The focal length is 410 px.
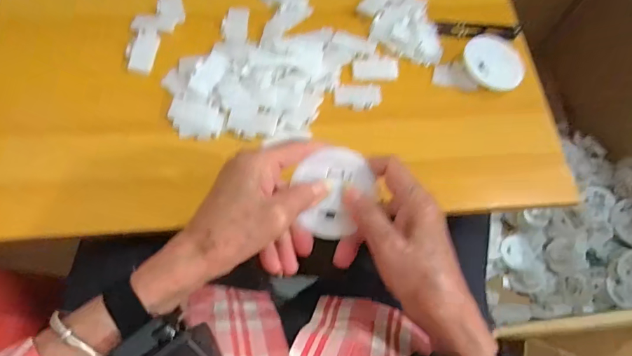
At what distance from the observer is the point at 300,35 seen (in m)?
0.459

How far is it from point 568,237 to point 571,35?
1.435 feet

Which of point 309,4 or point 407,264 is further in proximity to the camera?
point 309,4

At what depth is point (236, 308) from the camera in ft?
1.061

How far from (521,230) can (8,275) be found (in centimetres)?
89.0

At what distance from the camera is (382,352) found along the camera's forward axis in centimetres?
28.8

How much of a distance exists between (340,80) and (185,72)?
0.534 feet

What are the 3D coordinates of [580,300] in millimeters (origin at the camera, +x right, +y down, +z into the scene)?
(493, 228, 771)

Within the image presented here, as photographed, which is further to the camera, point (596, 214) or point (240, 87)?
point (596, 214)

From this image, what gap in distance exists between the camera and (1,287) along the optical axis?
0.574 meters

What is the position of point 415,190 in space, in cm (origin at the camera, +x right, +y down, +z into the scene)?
(7.1, 0.9, 29.4)

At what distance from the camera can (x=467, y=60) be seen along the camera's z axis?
43.1 cm

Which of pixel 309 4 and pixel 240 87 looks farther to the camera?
pixel 309 4

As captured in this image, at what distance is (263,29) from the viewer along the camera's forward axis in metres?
0.460

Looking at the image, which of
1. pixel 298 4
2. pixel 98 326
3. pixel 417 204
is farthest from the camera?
pixel 298 4

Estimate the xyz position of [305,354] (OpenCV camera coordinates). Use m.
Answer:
(-0.007, 0.115, 0.269)

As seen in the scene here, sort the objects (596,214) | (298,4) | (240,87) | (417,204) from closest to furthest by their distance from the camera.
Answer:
1. (417,204)
2. (240,87)
3. (298,4)
4. (596,214)

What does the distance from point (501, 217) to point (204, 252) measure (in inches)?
29.60

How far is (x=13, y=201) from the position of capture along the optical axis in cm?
37.6

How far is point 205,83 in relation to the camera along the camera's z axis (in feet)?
1.384

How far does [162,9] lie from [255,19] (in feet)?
0.349

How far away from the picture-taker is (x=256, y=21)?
18.24 inches

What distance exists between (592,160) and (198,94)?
81.0 centimetres
